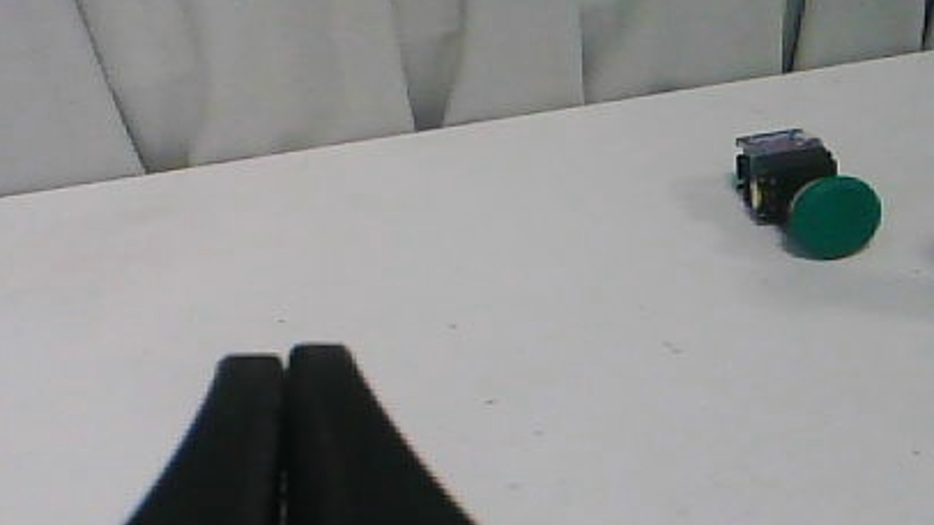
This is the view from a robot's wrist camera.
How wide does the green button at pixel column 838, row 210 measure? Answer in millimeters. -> 38 mm
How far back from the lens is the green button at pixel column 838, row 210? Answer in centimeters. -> 49.4 cm
